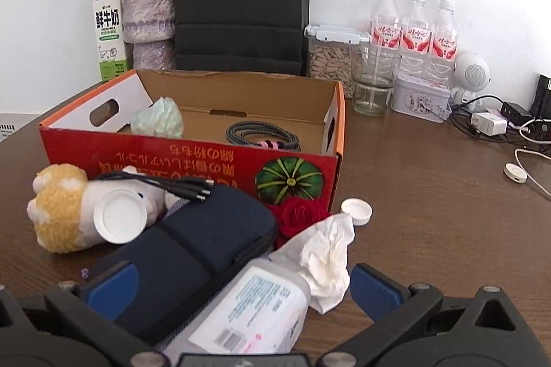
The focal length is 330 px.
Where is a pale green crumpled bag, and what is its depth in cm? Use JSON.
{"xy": [159, 119], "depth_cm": 38.0}
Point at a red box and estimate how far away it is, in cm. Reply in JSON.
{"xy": [200, 160], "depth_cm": 28.9}
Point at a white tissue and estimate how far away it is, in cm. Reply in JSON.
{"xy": [326, 257], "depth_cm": 22.5}
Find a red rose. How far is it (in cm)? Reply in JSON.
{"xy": [299, 215], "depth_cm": 25.4}
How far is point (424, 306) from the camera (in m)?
0.07
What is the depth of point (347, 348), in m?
0.06
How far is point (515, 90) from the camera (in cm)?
53.2
